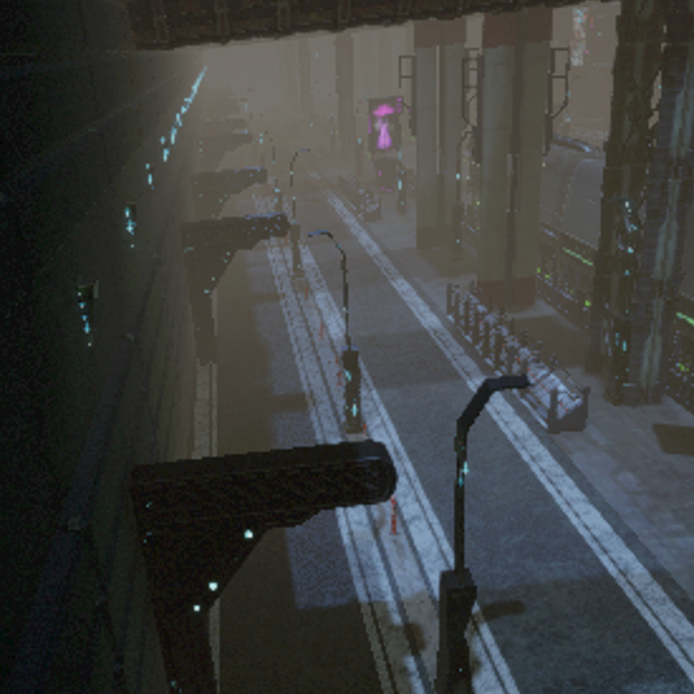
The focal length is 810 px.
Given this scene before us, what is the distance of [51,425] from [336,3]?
1418 cm

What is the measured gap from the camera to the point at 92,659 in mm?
7175

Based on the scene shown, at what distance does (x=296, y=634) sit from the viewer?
1472 centimetres

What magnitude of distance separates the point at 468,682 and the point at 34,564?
848 centimetres

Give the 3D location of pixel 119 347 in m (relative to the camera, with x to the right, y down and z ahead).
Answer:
(-3.68, 0.04, 12.77)

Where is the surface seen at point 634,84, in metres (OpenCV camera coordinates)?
(7.08, -6.37, 22.68)

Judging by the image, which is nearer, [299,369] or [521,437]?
[521,437]

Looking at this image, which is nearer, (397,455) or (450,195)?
(397,455)

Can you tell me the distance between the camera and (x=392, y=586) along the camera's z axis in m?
16.1

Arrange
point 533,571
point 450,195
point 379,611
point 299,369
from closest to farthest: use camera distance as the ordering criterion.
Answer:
point 379,611, point 533,571, point 299,369, point 450,195

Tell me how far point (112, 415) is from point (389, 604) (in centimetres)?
781

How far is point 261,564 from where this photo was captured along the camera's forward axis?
16973 mm

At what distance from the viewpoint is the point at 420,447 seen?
21.9 metres

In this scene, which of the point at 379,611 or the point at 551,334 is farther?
the point at 551,334

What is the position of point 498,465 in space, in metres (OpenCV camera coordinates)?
(3.74, 3.12, 20.77)

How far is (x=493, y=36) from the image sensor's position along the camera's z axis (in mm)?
29467

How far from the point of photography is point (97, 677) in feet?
23.6

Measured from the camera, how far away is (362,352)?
29.2 meters

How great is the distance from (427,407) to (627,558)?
28.5ft

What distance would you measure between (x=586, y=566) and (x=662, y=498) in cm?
345

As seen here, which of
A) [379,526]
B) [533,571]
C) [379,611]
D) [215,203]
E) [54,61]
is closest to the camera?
[54,61]

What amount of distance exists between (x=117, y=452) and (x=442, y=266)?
101 ft

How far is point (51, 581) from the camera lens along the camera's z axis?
6730 mm
